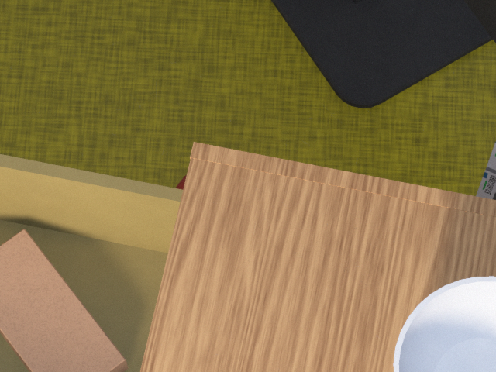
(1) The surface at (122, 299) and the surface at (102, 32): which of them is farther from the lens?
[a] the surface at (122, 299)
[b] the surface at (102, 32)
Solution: [b]
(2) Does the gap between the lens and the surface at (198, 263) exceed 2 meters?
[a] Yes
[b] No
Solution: [b]
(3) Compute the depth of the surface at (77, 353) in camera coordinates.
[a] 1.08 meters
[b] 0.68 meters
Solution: [a]
